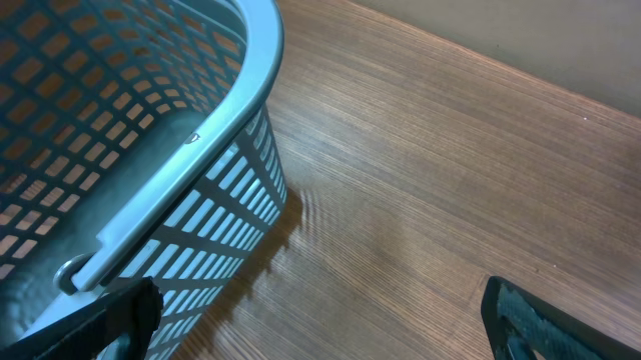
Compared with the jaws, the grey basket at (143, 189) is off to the left.
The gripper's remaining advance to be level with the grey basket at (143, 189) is 6.0 cm.
